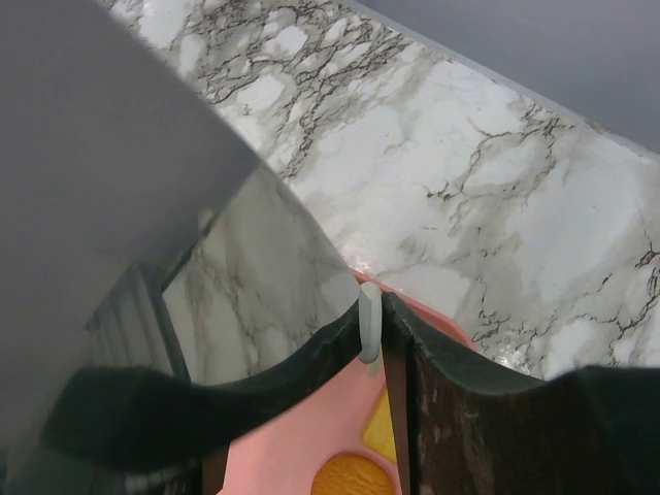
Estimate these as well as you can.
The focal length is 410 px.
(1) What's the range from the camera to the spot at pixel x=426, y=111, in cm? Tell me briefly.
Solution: Approximately 25.5 cm.
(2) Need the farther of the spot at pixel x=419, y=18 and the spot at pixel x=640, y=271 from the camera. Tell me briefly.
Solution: The spot at pixel x=419, y=18, by depth.
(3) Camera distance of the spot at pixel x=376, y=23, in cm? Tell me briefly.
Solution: Estimated at 27.3 cm.
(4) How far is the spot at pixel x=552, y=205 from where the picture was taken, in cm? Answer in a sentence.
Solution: The spot at pixel x=552, y=205 sits about 23.3 cm away.
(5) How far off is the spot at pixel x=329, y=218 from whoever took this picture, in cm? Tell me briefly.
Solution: About 24.4 cm.
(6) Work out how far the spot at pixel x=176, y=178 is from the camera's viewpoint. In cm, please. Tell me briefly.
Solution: Maybe 24.7 cm.
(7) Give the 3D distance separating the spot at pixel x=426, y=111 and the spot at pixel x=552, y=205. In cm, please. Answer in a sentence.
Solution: The distance is about 9.4 cm.
